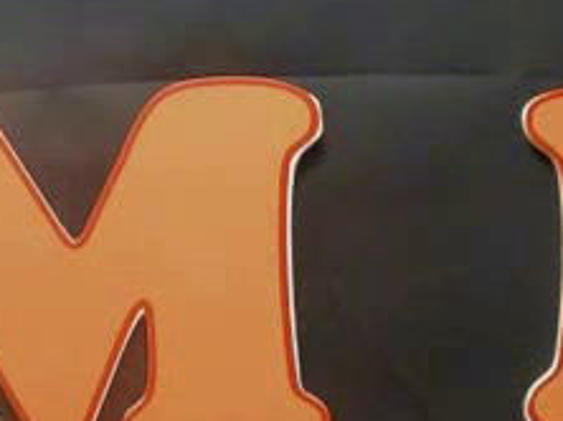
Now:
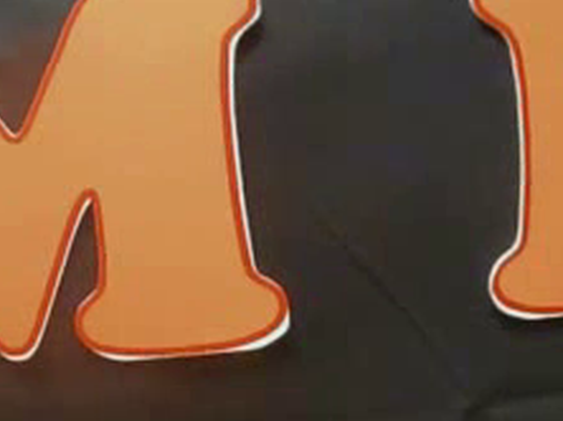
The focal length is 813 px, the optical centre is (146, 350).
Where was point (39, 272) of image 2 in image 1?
[88, 377]
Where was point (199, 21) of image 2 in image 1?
[261, 138]
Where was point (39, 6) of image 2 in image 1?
[105, 110]
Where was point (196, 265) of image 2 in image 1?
[243, 379]
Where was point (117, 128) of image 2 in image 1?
[176, 241]
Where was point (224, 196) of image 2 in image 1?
[275, 313]
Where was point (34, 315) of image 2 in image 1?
[80, 419]
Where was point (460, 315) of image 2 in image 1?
out of view
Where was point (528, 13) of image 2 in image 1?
out of view
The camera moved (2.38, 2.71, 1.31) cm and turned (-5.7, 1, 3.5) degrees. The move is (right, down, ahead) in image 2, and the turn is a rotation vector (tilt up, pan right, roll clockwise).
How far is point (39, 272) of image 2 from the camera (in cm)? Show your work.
Match in image 1: (88, 377)
Lens distortion: too large to triangulate
Depth by eye ~ 56.2 cm
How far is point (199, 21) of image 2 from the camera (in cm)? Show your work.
Match in image 1: (261, 138)
Lens distortion: too large to triangulate
Depth by eye ~ 52.5 cm
